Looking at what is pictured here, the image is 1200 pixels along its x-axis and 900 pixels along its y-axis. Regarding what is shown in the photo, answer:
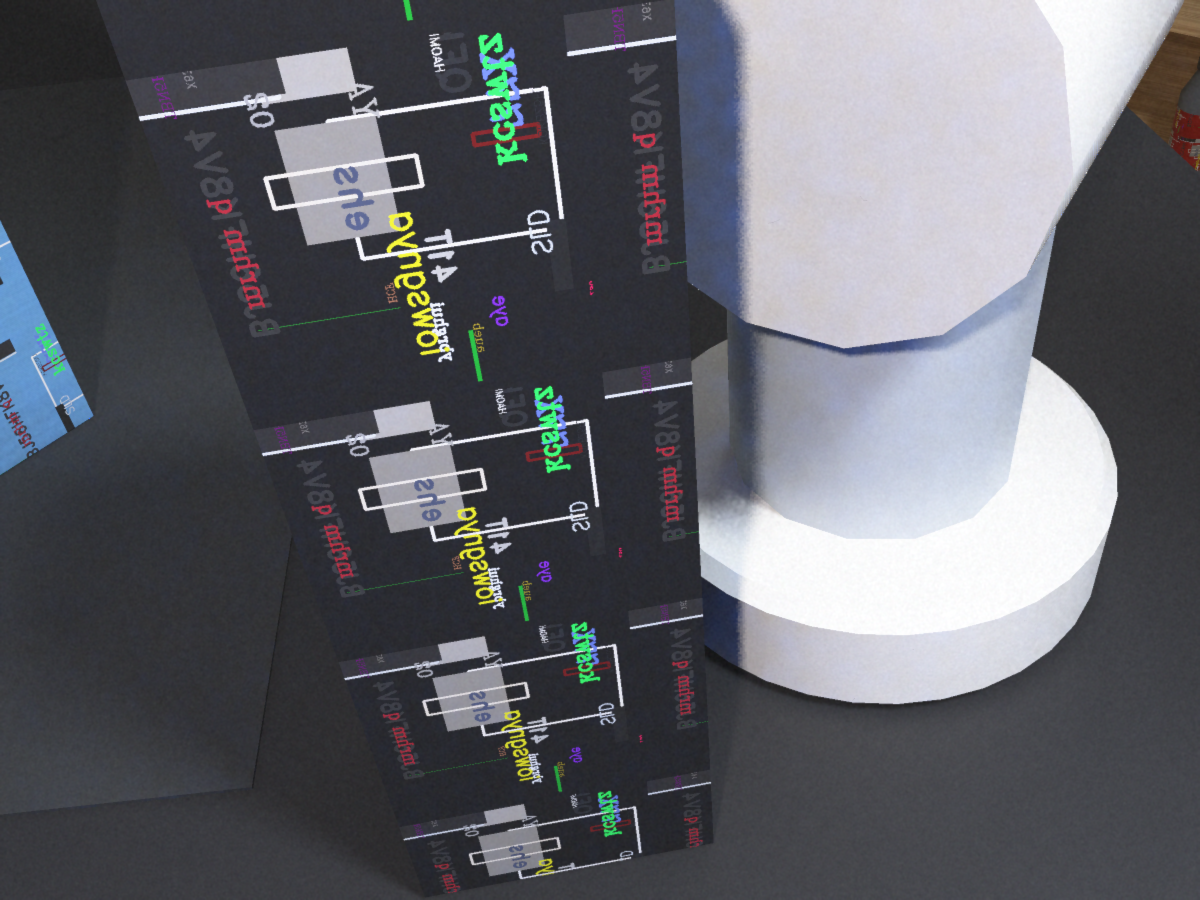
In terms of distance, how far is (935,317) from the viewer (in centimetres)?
23.4

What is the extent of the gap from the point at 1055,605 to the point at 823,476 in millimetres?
65

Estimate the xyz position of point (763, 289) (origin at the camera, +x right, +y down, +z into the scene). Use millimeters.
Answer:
(33, -33, 252)

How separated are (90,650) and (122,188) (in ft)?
0.878

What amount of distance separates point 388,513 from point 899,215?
10.5 centimetres

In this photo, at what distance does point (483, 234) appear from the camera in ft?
0.566

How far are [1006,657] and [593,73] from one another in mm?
204

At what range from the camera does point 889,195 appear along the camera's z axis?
0.731 ft

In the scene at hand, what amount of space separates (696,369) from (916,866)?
15.0 centimetres

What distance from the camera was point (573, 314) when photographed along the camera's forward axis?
7.23 inches

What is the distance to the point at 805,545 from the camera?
0.310 m

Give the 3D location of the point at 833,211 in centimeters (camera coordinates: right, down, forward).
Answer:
(4.3, -4.4, 23.1)

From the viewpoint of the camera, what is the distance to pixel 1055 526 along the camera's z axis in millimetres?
307

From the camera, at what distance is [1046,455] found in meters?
0.326

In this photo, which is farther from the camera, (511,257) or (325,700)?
(325,700)

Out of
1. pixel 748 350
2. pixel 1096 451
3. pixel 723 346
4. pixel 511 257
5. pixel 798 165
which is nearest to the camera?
pixel 511 257

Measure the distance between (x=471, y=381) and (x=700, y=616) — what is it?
2.86 inches

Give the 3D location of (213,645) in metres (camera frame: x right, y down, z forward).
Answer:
(-0.108, 0.055, 0.347)

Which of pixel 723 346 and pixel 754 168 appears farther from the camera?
pixel 723 346

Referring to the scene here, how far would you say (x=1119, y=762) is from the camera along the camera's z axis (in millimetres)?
297

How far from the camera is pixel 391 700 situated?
23.7cm

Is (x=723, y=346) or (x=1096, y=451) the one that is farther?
(x=723, y=346)

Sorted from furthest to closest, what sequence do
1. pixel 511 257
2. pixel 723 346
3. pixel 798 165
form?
pixel 723 346 → pixel 798 165 → pixel 511 257
